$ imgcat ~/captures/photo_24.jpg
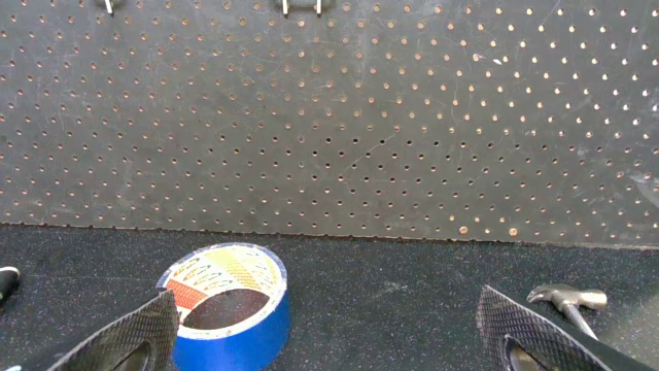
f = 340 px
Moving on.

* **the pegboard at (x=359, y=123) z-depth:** 0.319 m.
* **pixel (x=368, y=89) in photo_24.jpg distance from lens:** 0.308 m.
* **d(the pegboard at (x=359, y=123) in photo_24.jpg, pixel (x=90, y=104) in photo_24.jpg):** 0.261 m.
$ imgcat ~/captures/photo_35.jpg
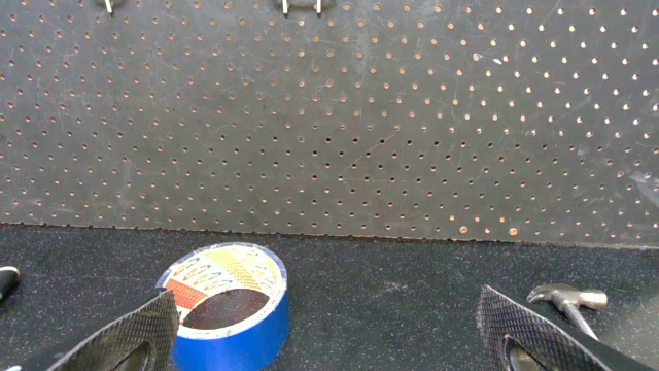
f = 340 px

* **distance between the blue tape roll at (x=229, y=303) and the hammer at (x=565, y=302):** 0.270 m.
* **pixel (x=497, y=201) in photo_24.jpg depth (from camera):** 0.340 m.
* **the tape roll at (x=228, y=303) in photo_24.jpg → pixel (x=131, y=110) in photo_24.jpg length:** 0.206 m.
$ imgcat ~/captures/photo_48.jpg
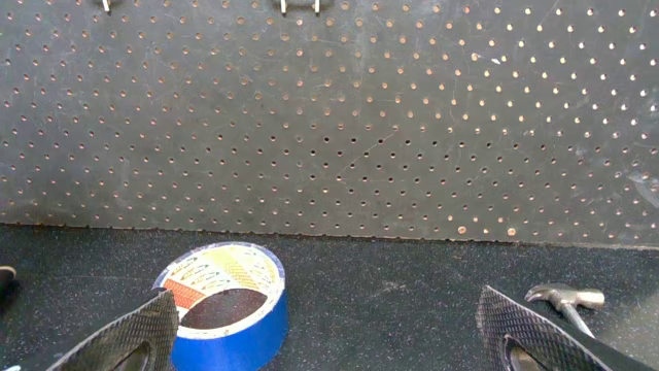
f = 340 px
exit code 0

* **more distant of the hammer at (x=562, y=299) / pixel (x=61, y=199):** Pixel (x=61, y=199).
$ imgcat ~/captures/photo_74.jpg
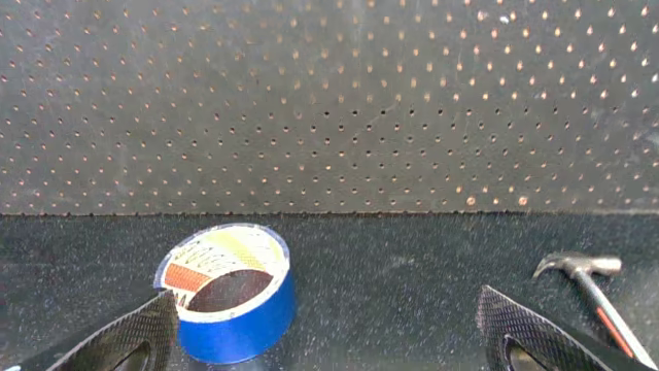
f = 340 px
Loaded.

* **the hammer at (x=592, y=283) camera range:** 0.241 m.
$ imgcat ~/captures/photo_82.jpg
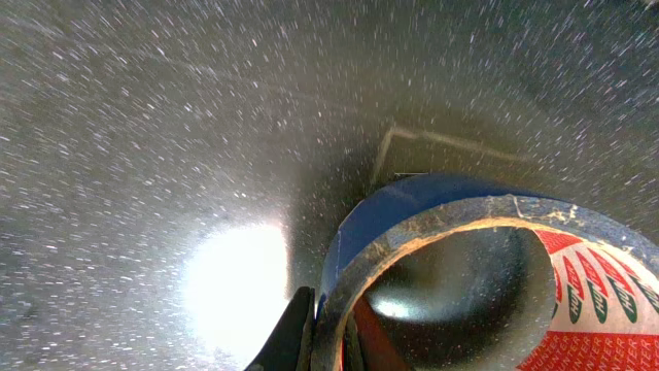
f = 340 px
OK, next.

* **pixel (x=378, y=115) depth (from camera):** 0.141 m.
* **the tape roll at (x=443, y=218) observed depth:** 0.071 m.
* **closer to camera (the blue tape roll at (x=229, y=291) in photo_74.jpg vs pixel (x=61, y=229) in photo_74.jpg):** The blue tape roll at (x=229, y=291) in photo_74.jpg.
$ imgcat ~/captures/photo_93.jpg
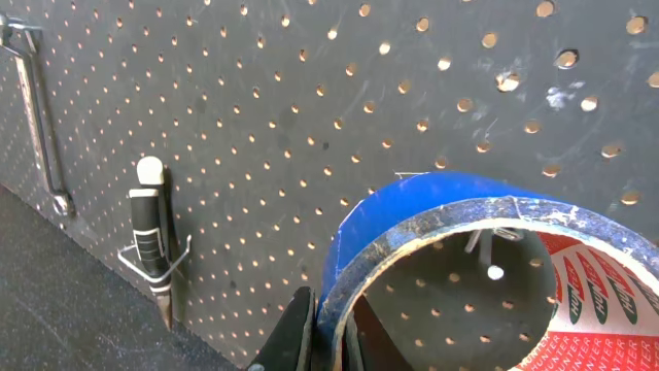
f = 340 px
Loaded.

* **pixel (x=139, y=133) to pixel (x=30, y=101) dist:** 0.138 m.
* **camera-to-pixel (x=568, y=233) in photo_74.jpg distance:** 0.316 m.
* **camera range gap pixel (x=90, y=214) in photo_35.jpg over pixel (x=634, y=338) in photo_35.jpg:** 0.106 m.
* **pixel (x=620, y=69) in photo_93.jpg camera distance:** 0.112 m.
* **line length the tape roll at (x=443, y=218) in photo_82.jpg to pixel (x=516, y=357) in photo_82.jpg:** 0.090 m.
